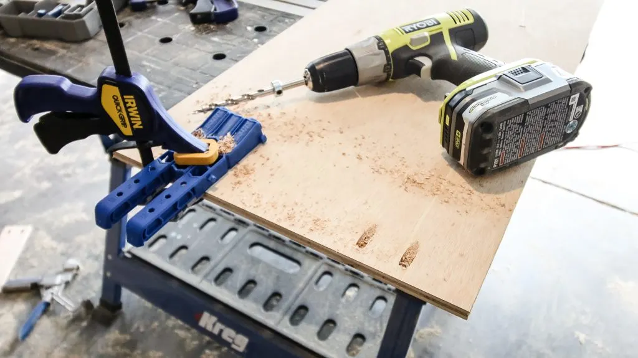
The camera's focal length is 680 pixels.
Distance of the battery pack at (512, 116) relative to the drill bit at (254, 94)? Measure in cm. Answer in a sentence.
A string stretched from the drill bit at (254, 94) to the battery pack at (512, 116) would measure 23.3 centimetres.
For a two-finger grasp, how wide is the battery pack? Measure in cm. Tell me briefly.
The estimated width of the battery pack is 7.3 centimetres.
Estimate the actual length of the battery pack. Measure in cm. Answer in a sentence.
The actual length of the battery pack is close to 12.1 centimetres.
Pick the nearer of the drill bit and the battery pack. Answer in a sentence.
Of the drill bit and the battery pack, the one in front from the camera's view is the battery pack.
